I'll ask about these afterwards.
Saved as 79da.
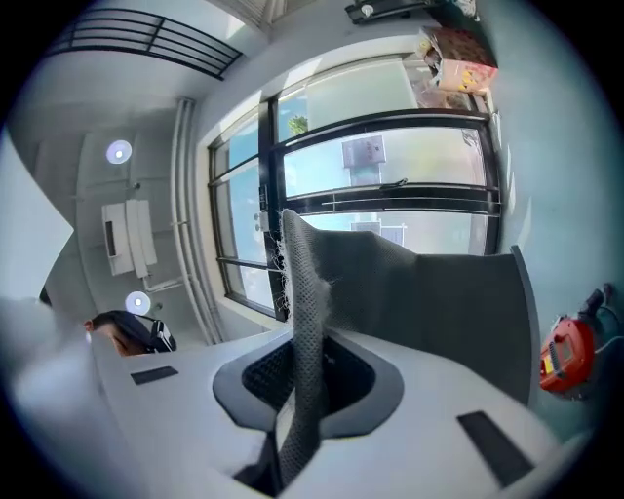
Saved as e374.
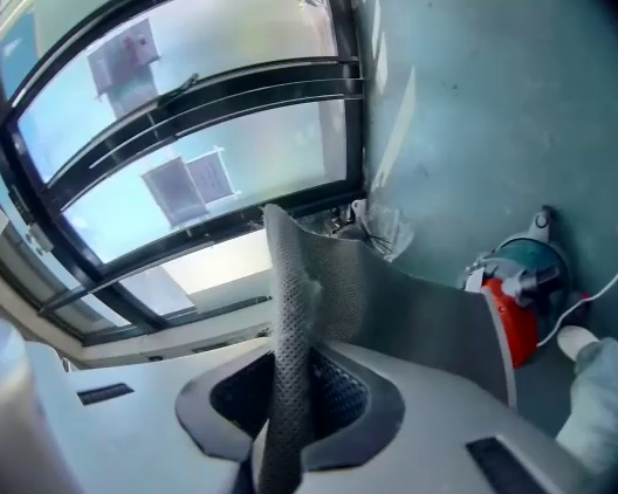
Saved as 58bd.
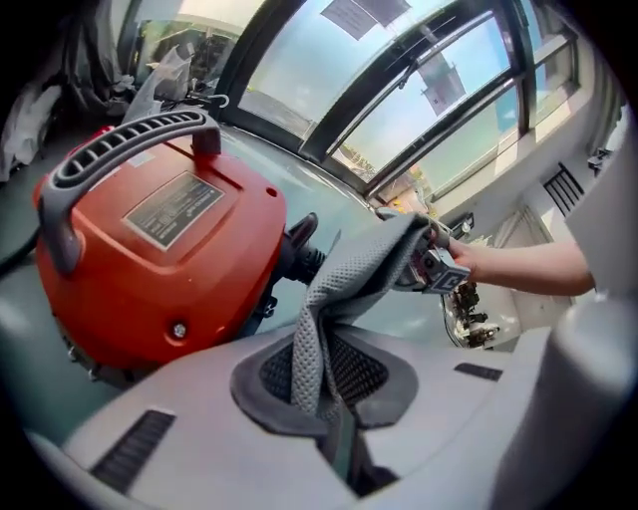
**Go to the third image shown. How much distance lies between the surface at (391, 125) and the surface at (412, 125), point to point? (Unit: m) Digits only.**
0.18

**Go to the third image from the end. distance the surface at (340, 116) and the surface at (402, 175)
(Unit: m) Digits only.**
0.75

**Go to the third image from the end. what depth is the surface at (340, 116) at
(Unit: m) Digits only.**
1.02

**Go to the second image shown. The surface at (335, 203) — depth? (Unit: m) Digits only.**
1.09

